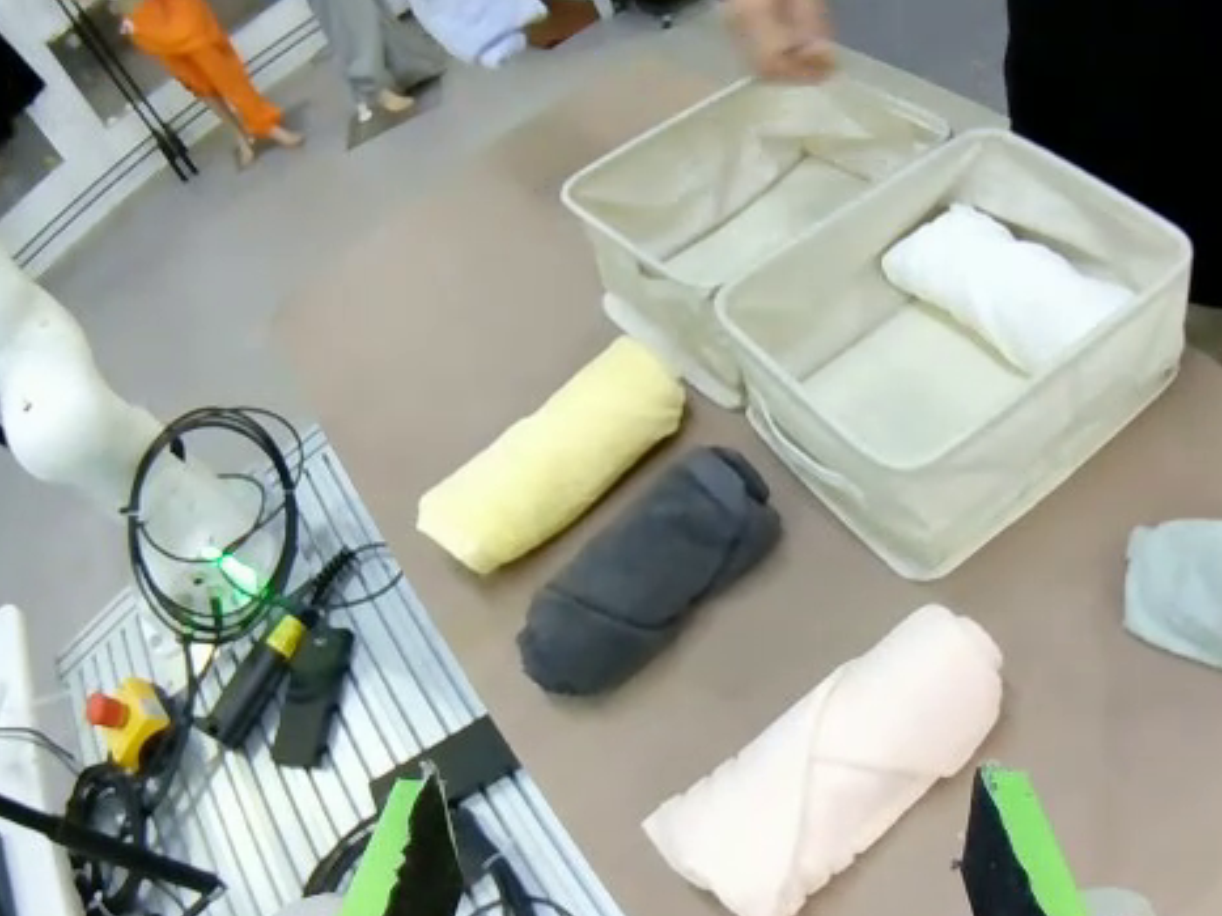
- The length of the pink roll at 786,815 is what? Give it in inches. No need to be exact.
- The true length of the pink roll at 786,815, not its pixel size, is 9 in.
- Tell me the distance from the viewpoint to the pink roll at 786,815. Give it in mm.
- The distance from the camera to the pink roll at 786,815 is 506 mm.
